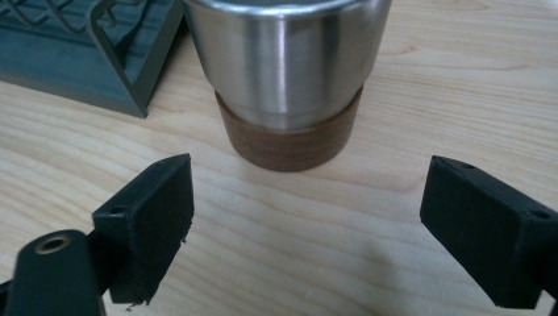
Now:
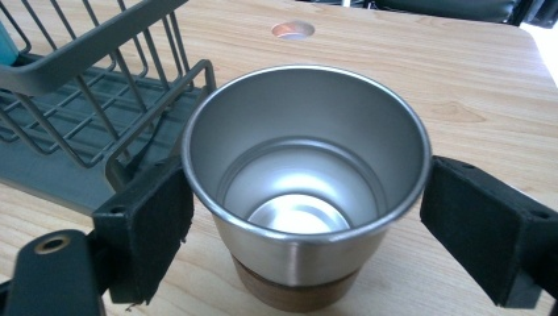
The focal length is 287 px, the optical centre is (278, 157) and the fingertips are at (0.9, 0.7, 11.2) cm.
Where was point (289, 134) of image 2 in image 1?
out of view
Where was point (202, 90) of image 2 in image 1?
out of view
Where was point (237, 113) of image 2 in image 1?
out of view
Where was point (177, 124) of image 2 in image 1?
[164, 7]
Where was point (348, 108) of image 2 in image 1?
out of view
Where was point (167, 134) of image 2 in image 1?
[155, 18]
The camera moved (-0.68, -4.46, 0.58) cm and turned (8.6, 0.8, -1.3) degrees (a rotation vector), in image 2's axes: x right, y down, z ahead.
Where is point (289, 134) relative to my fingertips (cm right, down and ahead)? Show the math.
Same point in image 1: out of view, so can't triangulate
Depth ≈ 12.9 cm
Right of the camera = (x - centre x) · depth / focal length = (289 - 278) · 12.9 / 287 = 0.5 cm
Down from the camera = (y - centre y) · depth / focal length = (134 - 157) · 12.9 / 287 = -1.0 cm
From the fingertips = (right, down, depth) - fingertips = (0.5, -1.0, 12.9) - (0.9, 0.7, 11.2) = (-0.4, -1.7, 1.7) cm
Would the fingertips close on that exact spot? no
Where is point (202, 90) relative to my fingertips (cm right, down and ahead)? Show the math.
Same point in image 1: out of view, so can't triangulate
Depth ≈ 18.1 cm
Right of the camera = (x - centre x) · depth / focal length = (202 - 278) · 18.1 / 287 = -4.8 cm
Down from the camera = (y - centre y) · depth / focal length = (90 - 157) · 18.1 / 287 = -4.2 cm
From the fingertips = (right, down, depth) - fingertips = (-4.8, -4.2, 18.1) - (0.9, 0.7, 11.2) = (-5.7, -4.9, 6.9) cm
Would the fingertips close on that exact spot? no
